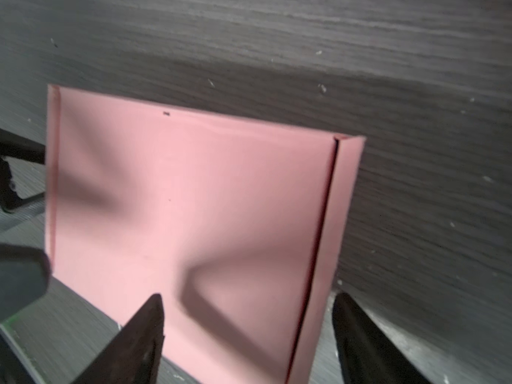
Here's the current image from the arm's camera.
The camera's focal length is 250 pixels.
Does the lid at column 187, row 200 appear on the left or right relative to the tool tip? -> Easy: left.
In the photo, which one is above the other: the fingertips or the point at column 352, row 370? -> In the photo, the fingertips are above the point at column 352, row 370.
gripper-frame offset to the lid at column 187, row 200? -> Shift 2.3 centimeters to the left, 3.1 centimeters up and 2.0 centimeters forward.
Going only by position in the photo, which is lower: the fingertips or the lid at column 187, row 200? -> The fingertips are lower in the photo.
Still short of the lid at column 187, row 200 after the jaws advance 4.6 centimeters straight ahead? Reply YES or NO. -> NO.
